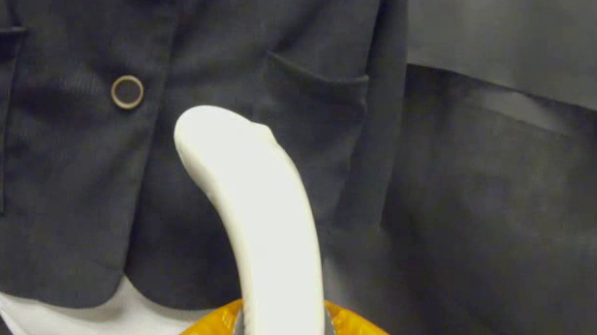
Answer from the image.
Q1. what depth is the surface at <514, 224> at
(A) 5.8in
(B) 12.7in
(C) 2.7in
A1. B

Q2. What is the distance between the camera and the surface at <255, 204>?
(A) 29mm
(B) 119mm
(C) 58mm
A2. B

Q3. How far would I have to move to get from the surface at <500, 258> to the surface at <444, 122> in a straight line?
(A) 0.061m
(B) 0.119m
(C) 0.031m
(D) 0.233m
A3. D

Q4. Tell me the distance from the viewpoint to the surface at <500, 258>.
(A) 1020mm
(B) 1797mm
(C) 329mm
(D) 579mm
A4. C

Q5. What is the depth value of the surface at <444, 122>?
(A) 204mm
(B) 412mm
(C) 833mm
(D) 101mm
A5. B

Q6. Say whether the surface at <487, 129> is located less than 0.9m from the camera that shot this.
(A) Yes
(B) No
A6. A

